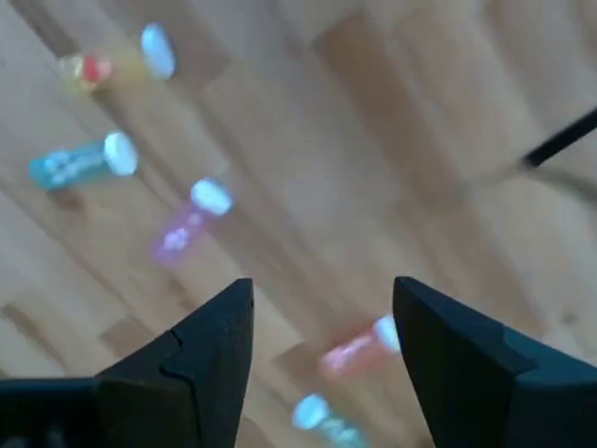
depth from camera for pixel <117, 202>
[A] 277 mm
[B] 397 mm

[A] 277 mm

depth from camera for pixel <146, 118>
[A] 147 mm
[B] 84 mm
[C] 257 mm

[C] 257 mm

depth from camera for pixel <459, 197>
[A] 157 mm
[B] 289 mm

[B] 289 mm

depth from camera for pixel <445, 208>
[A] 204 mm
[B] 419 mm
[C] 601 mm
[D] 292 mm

[D] 292 mm

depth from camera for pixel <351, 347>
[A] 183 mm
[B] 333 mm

[B] 333 mm

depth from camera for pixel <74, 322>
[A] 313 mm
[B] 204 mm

[A] 313 mm

